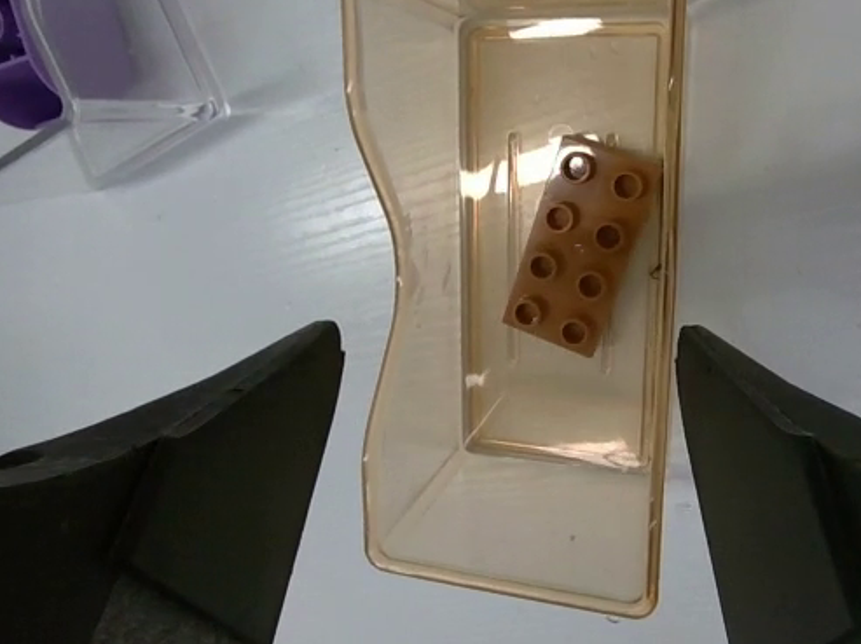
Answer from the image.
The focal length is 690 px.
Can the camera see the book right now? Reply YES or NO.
NO.
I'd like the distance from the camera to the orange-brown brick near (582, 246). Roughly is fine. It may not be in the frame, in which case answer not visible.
21 cm.
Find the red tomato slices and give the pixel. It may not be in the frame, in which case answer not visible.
not visible
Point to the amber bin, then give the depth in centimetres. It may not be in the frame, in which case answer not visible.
(416, 363), 25 cm
